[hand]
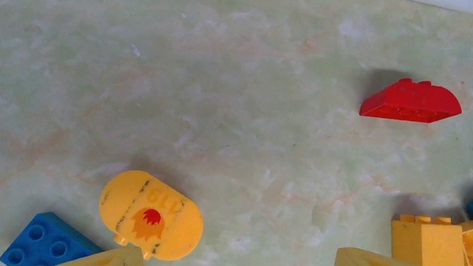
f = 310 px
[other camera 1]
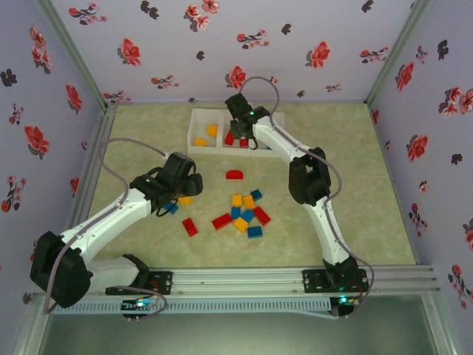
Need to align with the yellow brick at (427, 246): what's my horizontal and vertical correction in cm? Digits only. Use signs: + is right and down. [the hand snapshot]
[12.6, 8.7]

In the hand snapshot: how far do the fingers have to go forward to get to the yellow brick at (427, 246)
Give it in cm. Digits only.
8.1

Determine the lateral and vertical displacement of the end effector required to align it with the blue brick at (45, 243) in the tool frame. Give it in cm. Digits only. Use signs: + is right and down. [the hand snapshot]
[-11.5, 6.7]

